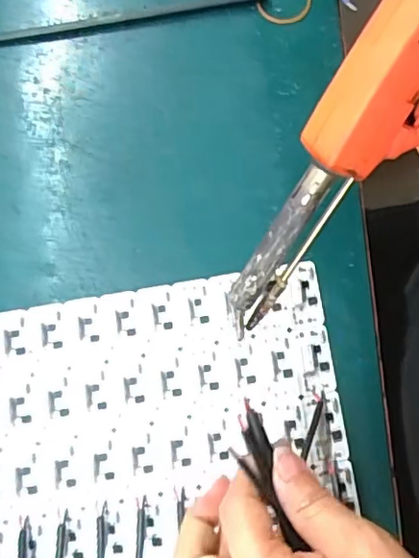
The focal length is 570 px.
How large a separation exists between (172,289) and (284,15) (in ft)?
0.57

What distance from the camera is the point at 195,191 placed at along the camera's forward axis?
327mm

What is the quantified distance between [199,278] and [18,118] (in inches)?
5.53

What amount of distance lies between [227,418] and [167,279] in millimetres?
80

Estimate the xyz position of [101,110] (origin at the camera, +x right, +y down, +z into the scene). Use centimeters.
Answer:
(-6.2, -9.9, 33.4)

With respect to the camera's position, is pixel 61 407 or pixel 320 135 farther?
pixel 61 407

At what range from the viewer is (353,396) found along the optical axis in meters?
0.31

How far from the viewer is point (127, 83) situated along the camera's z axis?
334mm

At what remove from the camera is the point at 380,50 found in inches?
8.13

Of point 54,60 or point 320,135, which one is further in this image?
point 54,60

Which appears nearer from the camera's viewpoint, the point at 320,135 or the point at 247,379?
the point at 320,135

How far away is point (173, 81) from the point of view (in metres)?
0.33

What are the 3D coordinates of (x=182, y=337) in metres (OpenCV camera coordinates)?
(-0.013, 0.030, 0.319)

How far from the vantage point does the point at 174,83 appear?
332 mm

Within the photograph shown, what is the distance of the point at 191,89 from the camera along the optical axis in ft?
1.09

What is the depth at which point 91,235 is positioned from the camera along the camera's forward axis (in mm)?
330

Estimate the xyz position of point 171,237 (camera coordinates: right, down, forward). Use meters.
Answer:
(-0.020, -0.024, 0.324)

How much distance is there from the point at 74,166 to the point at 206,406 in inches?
6.01

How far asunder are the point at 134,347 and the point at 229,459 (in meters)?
0.08

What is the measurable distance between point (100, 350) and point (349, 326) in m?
0.14

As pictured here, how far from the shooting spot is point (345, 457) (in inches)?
12.06
